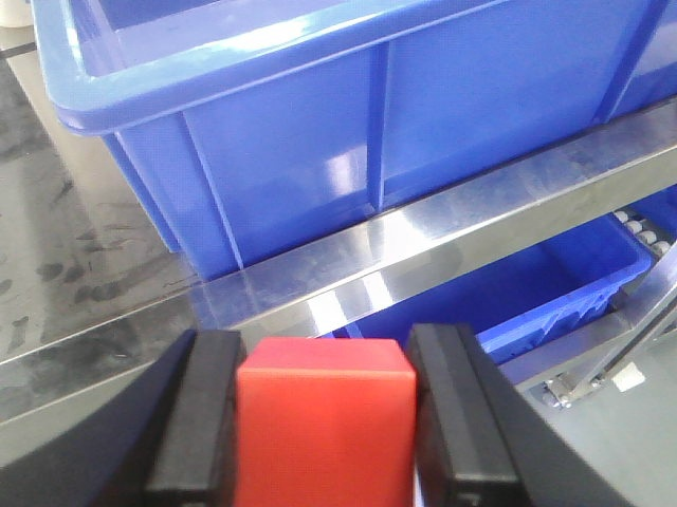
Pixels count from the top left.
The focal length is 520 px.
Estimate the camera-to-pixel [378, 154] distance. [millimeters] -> 309
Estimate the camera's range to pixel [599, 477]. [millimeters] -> 70
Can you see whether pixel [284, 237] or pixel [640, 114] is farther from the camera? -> pixel [640, 114]
